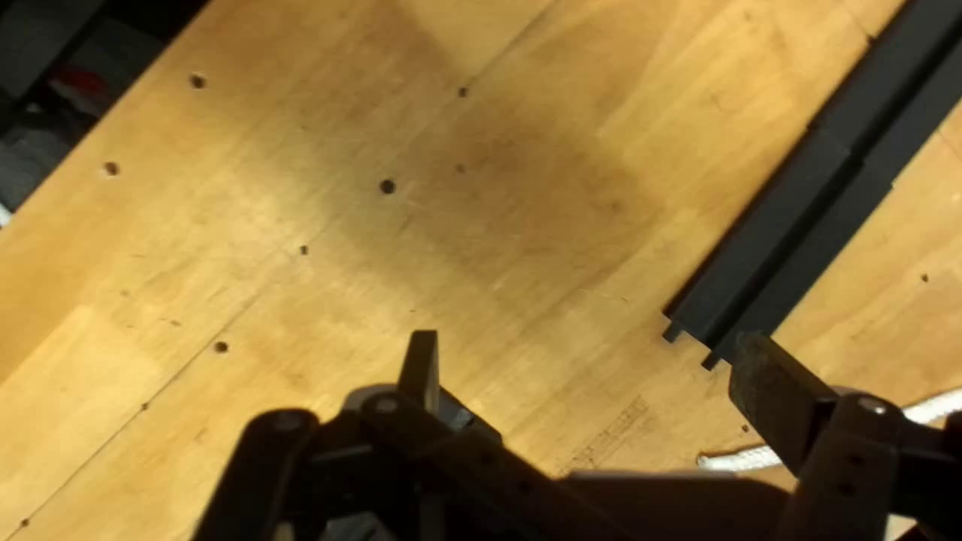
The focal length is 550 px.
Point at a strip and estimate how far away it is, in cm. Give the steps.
Location: (752, 247)
Opposite edges: (790, 151), (870, 214)
Size in pixels = √((870 - 790)² + (214 - 151)²) = 102 px
Physical size ≈ 7.1 cm
Depth = focal length · physical size / size in pixels = 550 · 7.1 / 102 = 38.3 cm
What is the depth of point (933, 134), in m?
0.361
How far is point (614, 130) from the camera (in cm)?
35.7
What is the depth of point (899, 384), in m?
0.392
